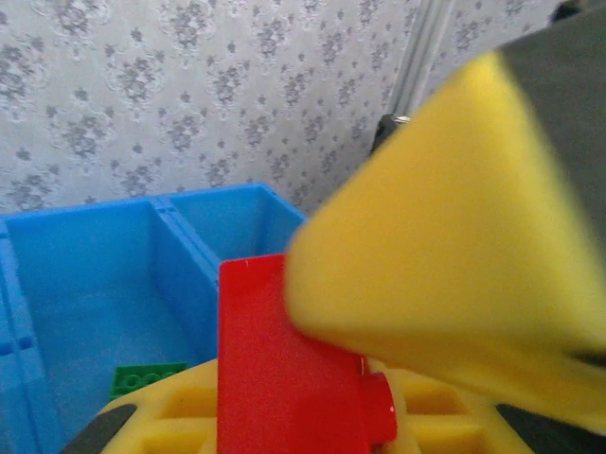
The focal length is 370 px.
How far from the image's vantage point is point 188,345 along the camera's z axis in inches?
15.61

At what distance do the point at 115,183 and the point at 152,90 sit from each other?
12.6 cm

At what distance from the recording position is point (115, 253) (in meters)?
0.428

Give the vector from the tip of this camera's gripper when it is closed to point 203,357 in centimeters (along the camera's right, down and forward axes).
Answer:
(-10.7, 9.7, 28.3)

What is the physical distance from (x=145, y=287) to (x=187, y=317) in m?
0.100

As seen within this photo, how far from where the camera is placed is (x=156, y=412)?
6.1cm

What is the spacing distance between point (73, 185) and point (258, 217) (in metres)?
0.230

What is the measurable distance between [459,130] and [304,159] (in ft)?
2.057

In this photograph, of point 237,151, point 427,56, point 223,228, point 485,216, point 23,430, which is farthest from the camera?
point 427,56

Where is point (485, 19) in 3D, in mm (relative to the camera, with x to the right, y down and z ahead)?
(285, -335, 590)

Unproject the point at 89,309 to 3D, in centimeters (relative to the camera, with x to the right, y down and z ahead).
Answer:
(-24.2, 9.1, 40.9)

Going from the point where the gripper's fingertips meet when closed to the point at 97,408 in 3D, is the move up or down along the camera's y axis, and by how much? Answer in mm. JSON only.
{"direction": "down", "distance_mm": 124}

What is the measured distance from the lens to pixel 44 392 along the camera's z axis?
22.5 centimetres

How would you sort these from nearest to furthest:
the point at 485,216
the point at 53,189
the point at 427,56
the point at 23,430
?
the point at 485,216
the point at 23,430
the point at 53,189
the point at 427,56

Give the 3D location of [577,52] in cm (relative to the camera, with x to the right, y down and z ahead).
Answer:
(2.9, -1.9, 4.0)

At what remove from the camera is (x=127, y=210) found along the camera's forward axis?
0.412 meters

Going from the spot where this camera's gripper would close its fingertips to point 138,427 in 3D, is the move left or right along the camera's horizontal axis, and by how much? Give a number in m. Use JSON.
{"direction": "left", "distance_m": 0.028}

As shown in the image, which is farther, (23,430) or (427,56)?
(427,56)

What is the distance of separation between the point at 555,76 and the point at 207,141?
1.698 ft

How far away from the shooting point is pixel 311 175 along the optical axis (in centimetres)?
69.0

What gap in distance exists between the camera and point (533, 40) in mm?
42

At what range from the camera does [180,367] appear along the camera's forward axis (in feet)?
1.148

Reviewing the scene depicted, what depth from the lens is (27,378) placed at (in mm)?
222

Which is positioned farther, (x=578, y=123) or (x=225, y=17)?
(x=225, y=17)

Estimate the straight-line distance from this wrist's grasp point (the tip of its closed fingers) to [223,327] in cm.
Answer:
4.3

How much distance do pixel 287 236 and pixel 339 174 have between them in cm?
29.0

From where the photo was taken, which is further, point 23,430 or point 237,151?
point 237,151
